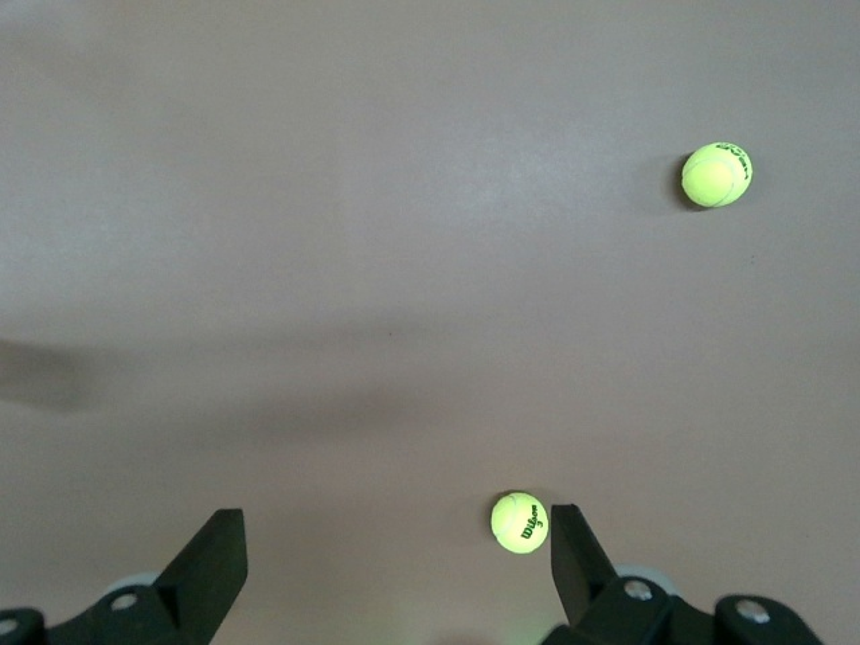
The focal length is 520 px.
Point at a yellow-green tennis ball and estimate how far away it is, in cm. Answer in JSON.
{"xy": [718, 171], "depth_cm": 53.8}
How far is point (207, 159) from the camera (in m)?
0.599
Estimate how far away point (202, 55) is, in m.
0.579
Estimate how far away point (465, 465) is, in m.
0.657
